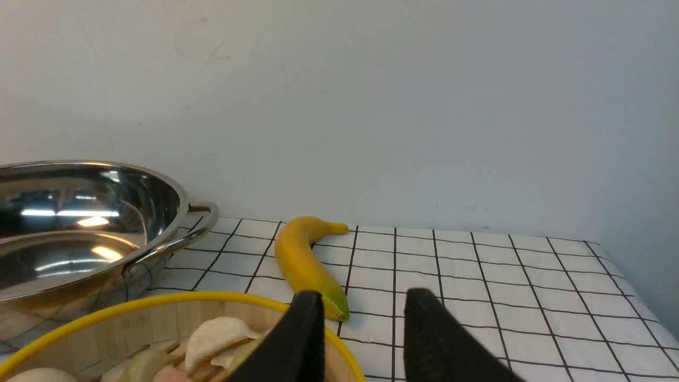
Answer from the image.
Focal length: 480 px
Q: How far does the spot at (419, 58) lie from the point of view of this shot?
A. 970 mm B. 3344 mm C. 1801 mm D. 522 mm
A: D
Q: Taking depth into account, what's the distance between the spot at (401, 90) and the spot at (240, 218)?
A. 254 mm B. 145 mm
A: A
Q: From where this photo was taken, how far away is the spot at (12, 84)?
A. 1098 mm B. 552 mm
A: B
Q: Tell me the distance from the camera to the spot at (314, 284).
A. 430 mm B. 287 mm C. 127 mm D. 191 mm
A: A
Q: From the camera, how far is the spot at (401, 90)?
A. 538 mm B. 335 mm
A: A
